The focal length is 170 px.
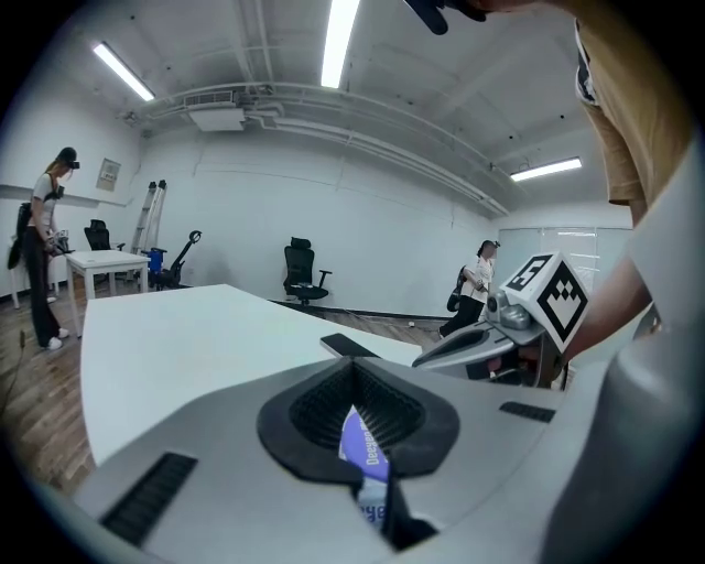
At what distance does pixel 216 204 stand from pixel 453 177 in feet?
13.691

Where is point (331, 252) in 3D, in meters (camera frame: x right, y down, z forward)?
(-0.337, -0.434, 2.763)

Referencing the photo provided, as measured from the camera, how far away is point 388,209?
2.869 meters

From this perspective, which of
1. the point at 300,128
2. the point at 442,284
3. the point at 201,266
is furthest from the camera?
the point at 442,284

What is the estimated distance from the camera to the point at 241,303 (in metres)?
0.560

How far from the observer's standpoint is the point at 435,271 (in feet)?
10.833

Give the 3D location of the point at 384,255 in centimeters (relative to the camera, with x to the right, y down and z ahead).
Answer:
(62.0, -43.0, 298.1)

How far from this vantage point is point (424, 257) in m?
3.184

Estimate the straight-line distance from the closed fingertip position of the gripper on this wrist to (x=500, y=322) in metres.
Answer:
0.153

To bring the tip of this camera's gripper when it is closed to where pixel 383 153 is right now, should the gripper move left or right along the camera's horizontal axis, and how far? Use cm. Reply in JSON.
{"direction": "right", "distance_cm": 51.9}

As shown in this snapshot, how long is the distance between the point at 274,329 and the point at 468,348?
0.451m

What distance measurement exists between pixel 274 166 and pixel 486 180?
458.7 cm

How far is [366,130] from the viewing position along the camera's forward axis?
7.916ft

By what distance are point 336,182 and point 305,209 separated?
716 millimetres

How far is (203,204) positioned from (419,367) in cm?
350.7

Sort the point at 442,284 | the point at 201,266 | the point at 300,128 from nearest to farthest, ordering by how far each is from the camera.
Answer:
the point at 300,128 < the point at 201,266 < the point at 442,284

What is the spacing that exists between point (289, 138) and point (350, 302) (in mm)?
3148

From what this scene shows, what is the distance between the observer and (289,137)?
2.278 m

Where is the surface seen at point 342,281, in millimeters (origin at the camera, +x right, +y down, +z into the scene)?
(-157, 51, 2883)

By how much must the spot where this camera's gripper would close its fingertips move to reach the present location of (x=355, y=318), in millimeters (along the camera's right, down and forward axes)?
(65, 649, 2721)

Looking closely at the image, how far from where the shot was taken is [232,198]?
7.370 ft

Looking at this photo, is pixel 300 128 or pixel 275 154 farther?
pixel 275 154

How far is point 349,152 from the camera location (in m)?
2.559

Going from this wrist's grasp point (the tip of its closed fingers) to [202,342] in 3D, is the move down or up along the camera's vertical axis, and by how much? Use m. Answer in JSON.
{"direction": "down", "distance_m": 0.090}

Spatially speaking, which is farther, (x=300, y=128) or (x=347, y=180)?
(x=347, y=180)

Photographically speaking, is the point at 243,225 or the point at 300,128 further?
the point at 243,225

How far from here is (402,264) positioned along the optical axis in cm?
309.3
